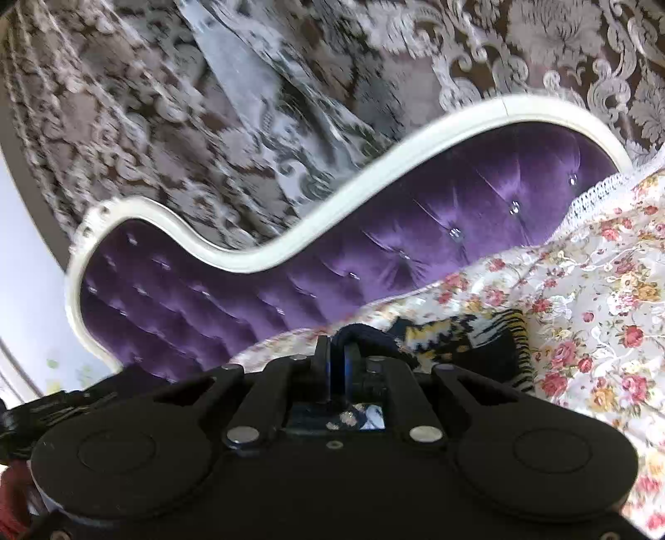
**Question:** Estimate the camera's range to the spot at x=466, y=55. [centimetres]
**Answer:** 31.8 centimetres.

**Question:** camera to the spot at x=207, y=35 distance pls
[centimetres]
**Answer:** 32.3 centimetres.

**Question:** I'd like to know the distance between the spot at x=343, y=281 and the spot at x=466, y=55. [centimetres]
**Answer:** 39.9 centimetres.

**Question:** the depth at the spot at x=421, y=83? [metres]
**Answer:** 0.356 metres.

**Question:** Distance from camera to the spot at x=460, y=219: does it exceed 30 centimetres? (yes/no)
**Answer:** Yes.

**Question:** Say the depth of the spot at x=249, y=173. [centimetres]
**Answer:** 50.7 centimetres.

